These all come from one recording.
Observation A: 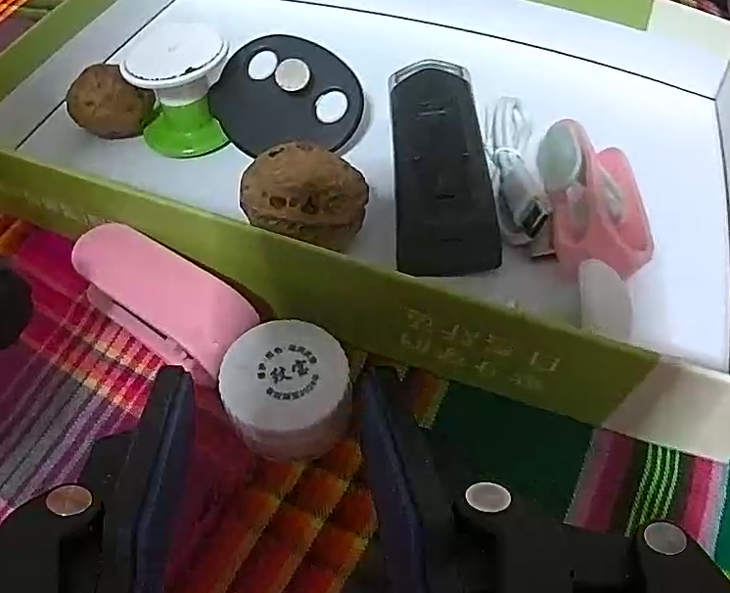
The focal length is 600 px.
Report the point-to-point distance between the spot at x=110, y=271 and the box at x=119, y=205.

1.6 centimetres

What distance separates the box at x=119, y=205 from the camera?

13.0 centimetres

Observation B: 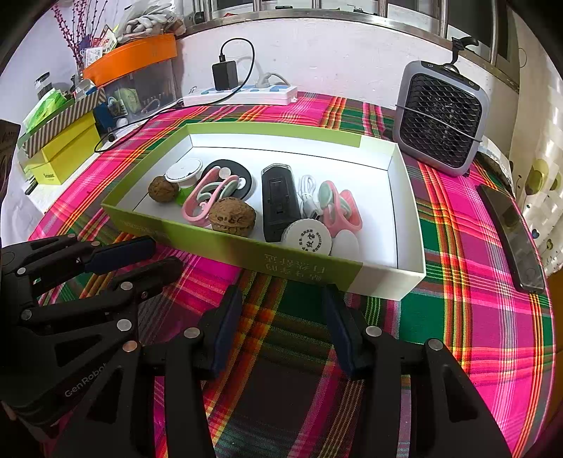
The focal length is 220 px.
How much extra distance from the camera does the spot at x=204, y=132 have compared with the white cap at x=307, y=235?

10.7 centimetres

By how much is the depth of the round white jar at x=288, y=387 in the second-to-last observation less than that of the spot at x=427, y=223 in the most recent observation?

4.2 centimetres

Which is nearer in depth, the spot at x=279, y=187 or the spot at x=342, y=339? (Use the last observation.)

The spot at x=342, y=339

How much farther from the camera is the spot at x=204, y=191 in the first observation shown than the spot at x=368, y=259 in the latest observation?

3.1 centimetres

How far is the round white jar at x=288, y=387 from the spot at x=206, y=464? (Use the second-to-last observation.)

2.9 centimetres

